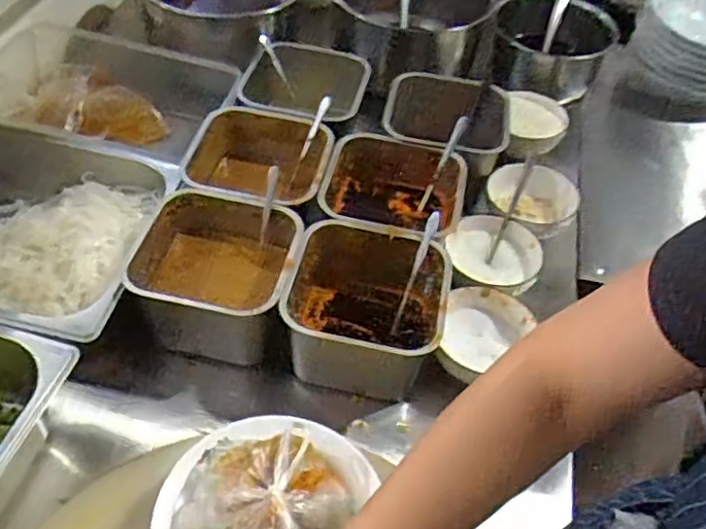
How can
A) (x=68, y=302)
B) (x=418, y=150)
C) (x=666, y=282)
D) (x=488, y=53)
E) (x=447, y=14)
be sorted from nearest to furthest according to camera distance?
(x=666, y=282)
(x=68, y=302)
(x=418, y=150)
(x=488, y=53)
(x=447, y=14)

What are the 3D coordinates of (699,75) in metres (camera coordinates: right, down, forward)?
(0.566, -0.309, 1.106)

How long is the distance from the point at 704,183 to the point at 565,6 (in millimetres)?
389

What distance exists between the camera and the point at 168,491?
0.572 metres

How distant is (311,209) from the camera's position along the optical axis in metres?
0.753

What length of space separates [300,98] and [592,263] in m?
0.476

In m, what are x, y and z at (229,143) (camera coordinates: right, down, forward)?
(-0.160, -0.156, 0.873)

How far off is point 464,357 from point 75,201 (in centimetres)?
48.1

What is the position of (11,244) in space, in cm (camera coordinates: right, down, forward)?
(-37.4, -2.2, 74.2)

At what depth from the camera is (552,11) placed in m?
1.159

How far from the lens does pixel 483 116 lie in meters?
0.949

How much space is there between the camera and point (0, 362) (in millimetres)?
686

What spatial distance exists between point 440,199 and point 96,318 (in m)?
0.434

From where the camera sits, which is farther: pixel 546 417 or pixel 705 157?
pixel 705 157

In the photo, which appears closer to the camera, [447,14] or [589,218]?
[589,218]

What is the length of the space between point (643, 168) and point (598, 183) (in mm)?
120

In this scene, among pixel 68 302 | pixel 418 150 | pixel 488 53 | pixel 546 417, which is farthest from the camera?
pixel 488 53

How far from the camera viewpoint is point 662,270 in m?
0.359

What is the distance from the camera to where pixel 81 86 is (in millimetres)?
947

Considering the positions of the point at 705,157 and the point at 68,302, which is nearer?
the point at 68,302

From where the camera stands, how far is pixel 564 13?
3.891 feet

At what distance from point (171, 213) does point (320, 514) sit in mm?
378

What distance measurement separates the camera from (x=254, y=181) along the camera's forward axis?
895 millimetres
